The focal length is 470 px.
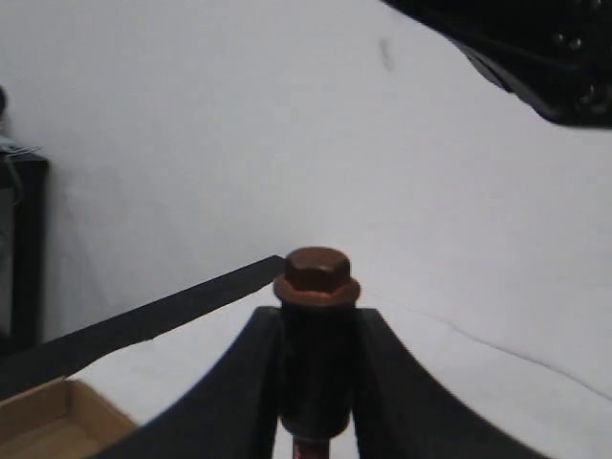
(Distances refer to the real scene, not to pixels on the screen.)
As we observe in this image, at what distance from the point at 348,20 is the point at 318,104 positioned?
14.1 cm

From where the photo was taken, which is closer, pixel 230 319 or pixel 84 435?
pixel 84 435

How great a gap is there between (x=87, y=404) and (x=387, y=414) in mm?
471

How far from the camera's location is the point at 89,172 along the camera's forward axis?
48.40 inches

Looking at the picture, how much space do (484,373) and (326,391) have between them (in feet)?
2.041

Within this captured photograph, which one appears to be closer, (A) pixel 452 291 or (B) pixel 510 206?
(B) pixel 510 206

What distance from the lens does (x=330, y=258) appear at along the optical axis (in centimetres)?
10.3

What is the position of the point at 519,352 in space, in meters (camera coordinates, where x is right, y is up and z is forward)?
(0.315, -0.213, 0.706)

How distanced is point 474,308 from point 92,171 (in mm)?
977

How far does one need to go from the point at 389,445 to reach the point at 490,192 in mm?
656

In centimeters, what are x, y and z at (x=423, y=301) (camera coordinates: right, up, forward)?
(19.3, -15.4, 78.4)

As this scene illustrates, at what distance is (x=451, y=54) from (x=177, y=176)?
64.3 cm

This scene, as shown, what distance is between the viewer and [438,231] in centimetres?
73.9

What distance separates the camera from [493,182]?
67.0 cm

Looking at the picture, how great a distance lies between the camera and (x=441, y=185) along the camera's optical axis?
0.716m

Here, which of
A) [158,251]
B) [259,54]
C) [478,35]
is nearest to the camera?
[478,35]

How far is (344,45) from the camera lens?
740 mm

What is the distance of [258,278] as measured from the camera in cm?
78.6

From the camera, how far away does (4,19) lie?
1.213 meters

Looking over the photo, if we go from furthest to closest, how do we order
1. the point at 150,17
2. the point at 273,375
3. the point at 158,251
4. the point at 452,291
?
the point at 158,251 > the point at 150,17 > the point at 452,291 > the point at 273,375

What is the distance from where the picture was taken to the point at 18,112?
4.370ft

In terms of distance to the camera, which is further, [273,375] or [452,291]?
[452,291]

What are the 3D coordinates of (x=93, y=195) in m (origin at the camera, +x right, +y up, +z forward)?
(-0.560, 0.035, 1.246)
